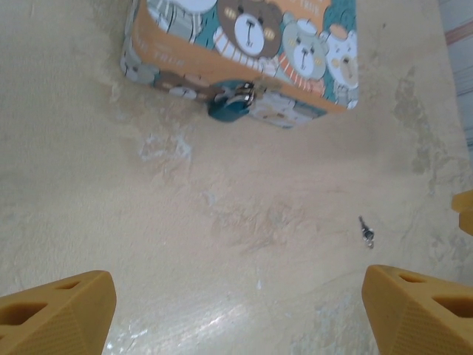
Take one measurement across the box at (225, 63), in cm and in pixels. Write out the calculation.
True span ≈ 18.5 cm
Edge pixels: (120, 63), (357, 63)
Span in the image = 357 - 120 = 237 px
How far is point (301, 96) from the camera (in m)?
0.212
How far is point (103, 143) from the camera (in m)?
0.195
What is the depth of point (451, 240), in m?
0.458
